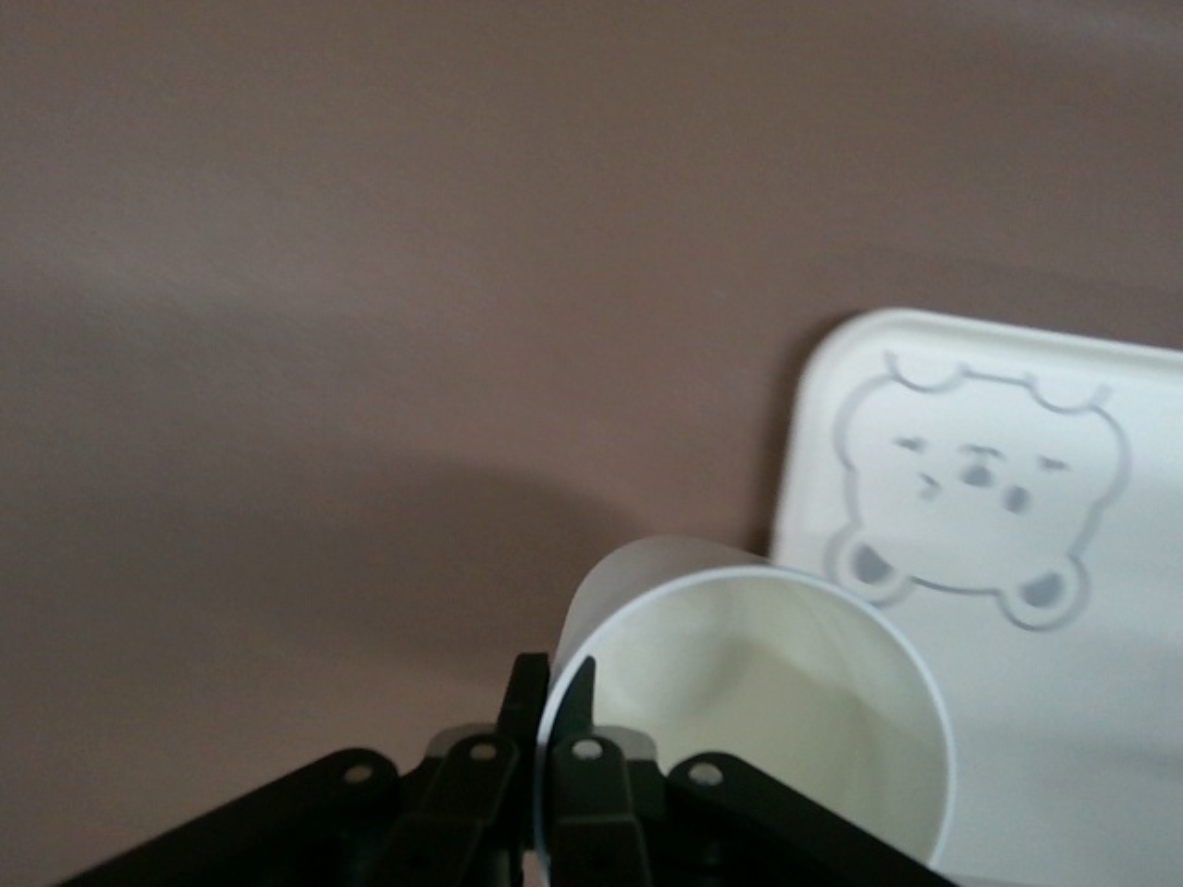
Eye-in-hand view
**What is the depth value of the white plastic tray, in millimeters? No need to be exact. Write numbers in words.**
Two hundred fifty-one millimetres.

